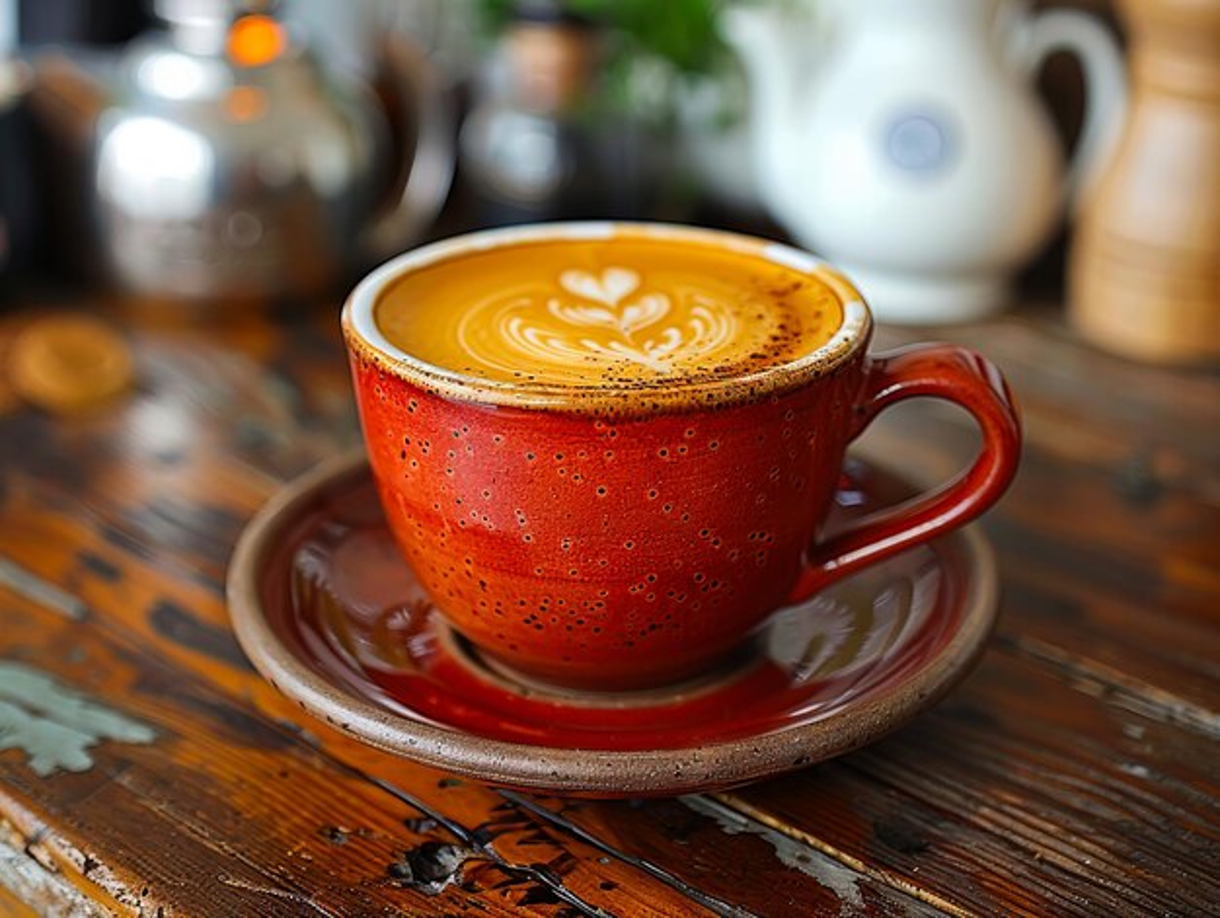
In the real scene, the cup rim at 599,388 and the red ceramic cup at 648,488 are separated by 2.0 cm, point to point.
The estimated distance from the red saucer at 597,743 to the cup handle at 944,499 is 8.5 cm.
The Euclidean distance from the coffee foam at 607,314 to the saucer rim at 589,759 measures 9.8 cm.
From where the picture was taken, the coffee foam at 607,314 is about 45.6 cm away.
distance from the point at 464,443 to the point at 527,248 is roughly 8.0 cm
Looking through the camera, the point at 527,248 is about 48.4 cm away.
